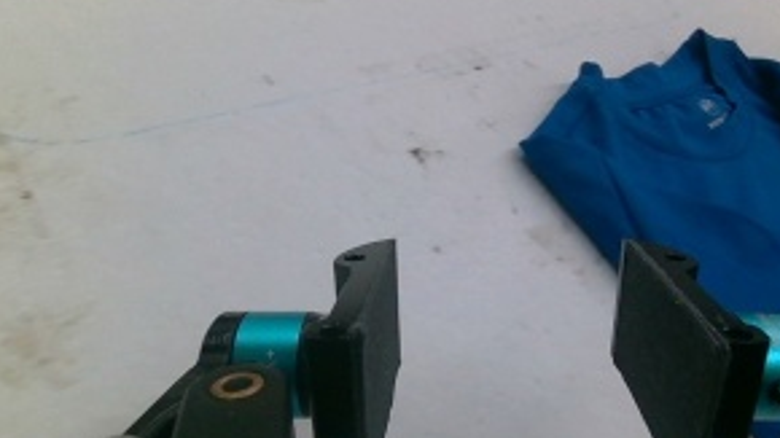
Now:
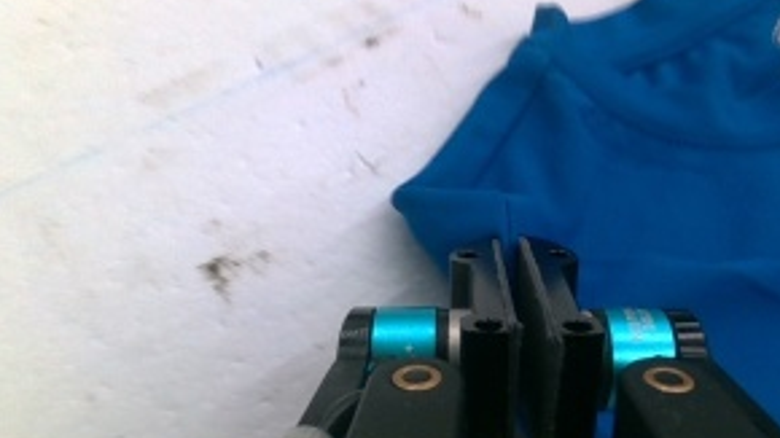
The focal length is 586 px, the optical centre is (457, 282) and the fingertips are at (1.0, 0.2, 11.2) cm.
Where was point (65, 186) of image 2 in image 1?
[328, 101]
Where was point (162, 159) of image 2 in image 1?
[376, 100]
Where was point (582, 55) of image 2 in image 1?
[608, 94]
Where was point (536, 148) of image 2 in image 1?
[588, 137]
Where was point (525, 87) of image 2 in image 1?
[581, 103]
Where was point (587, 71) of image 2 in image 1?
[612, 103]
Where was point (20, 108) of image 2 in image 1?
[293, 61]
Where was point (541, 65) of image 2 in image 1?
[592, 93]
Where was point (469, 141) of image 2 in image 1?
[555, 125]
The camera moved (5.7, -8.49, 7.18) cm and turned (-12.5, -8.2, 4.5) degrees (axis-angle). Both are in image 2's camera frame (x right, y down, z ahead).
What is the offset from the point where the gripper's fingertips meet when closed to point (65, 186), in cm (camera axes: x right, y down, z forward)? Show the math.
Same point in image 1: (328, 101)
Lens distortion: small
Without the rotation = (328, 101) rotated by (12.5, 8.2, -4.5) degrees = (386, -37)
Parallax in x = 386 - 65 = 321 px
Pixels from centre = 386 - 457 = -71 px
Depth = (focal length * move right - pixels from centre * move ahead) / parallax = (586 * 5.7 - (-71) * 7.18) / 321 = (3340.2 - (-509.78)) / 321 = 3849.98 / 321 = 12.0 cm
Right of the camera = (x - centre x) * depth / focal length = (65 - 457) * 12.0 / 586 = -8.0 cm
Down from the camera = (y - centre y) * depth / focal length = (186 - 282) * 12.0 / 586 = -2.0 cm
Offset = (right, down, depth) - fingertips = (-8.0, -2.0, 12.0) - (1.0, 0.2, 11.2) = (-9.0, -2.2, 0.8) cm
Between the fingers? no
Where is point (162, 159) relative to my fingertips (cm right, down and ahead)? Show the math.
Same point in image 1: (376, 100)
Lens distortion: small
Without the rotation = (376, 100) rotated by (12.5, 8.2, -4.5) degrees = (436, -45)
Parallax in x = 436 - 162 = 274 px
Pixels from centre = 436 - 457 = -21 px
Depth = (focal length * move right - pixels from centre * move ahead) / parallax = (586 * 5.7 - (-21) * 7.18) / 274 = (3340.2 - (-150.78)) / 274 = 3490.98 / 274 = 12.7 cm
Right of the camera = (x - centre x) * depth / focal length = (162 - 457) * 12.7 / 586 = -6.4 cm
Down from the camera = (y - centre y) * depth / focal length = (159 - 282) * 12.7 / 586 = -2.7 cm
Offset = (right, down, depth) - fingertips = (-6.4, -2.7, 12.7) - (1.0, 0.2, 11.2) = (-7.4, -2.9, 1.5) cm
Between the fingers? no
